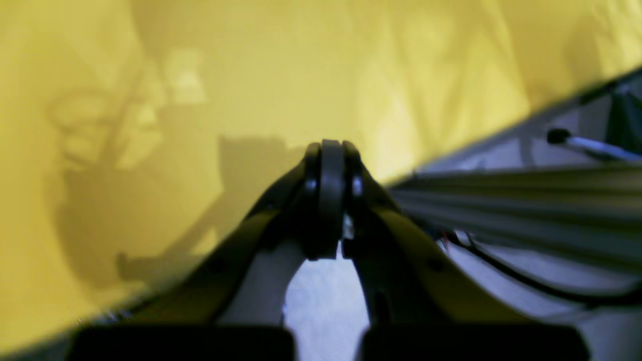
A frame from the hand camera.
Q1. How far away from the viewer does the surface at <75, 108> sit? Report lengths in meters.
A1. Roughly 0.146m.

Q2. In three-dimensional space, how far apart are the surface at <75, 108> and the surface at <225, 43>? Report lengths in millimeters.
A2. approx 89mm

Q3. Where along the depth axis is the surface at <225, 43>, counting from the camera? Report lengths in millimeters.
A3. I'd say 158mm.

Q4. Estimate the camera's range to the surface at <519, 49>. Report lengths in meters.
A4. Its depth is about 0.197m.

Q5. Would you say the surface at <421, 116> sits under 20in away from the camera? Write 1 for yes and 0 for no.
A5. 1

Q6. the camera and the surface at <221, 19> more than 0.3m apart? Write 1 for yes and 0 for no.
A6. 0

